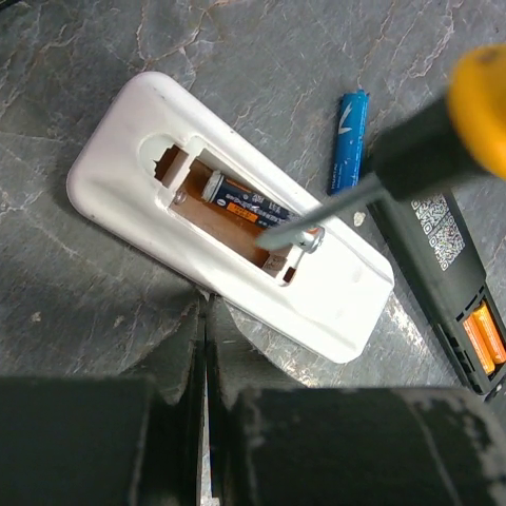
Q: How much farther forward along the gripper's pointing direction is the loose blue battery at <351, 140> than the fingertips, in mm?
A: 59 millimetres
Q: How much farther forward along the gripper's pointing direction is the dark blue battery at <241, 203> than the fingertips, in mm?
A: 17 millimetres
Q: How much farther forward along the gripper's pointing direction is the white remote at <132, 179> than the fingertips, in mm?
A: 11 millimetres
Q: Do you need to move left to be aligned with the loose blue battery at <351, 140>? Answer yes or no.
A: no
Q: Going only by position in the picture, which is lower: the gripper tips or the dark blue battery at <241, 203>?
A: the gripper tips
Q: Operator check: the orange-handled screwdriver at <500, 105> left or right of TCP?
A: right
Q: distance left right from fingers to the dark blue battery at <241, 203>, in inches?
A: right: 0.5 inches
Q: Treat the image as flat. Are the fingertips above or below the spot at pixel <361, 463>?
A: above
